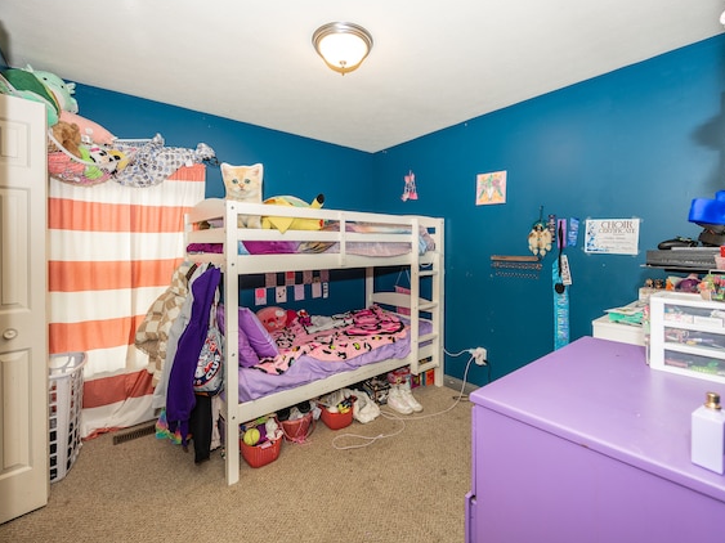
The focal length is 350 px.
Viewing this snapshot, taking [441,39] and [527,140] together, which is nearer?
[441,39]

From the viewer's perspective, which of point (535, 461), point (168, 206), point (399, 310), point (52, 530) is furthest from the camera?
point (399, 310)

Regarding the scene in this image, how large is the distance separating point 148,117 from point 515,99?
279 centimetres

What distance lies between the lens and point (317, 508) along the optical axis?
176 cm

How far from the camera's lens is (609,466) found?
0.76 metres

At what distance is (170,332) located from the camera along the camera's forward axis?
2.05 m

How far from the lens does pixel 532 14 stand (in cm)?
169

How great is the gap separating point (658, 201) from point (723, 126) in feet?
1.47

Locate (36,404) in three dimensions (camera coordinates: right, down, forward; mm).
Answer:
(-1613, 660, 1711)

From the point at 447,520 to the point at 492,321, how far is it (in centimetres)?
164

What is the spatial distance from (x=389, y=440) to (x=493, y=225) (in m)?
1.87

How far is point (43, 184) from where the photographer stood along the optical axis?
67.0 inches

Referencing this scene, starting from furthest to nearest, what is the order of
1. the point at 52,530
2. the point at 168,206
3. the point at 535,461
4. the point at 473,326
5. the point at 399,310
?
the point at 399,310
the point at 473,326
the point at 168,206
the point at 52,530
the point at 535,461

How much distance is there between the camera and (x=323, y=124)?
314cm

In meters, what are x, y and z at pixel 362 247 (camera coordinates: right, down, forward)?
(0.00, -0.18, 2.58)

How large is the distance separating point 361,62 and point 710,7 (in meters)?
1.69

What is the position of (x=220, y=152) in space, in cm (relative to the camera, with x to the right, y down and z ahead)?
(-120, -101, 293)

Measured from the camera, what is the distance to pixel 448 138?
3207 mm

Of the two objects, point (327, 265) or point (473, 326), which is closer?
point (327, 265)

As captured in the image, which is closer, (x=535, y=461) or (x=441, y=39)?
(x=535, y=461)

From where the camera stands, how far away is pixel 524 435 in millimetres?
896

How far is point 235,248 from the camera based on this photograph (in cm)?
192

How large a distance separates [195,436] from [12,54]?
247 centimetres
